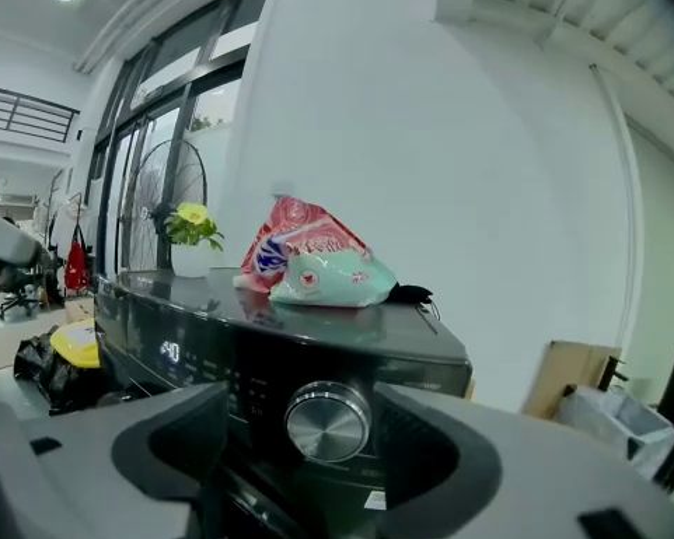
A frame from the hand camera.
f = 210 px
**Question:** How do pixel (x=380, y=214) and pixel (x=109, y=301) compare, which is closer to the camera? Reply in plain English.
**Answer:** Of pixel (x=380, y=214) and pixel (x=109, y=301), the one in front from the camera's view is pixel (x=109, y=301).

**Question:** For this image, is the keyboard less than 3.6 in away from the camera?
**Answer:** I don't see a keyboard.

**Question:** Check whether the distance from the camera to the dial exceeds 8 in.
**Answer:** No

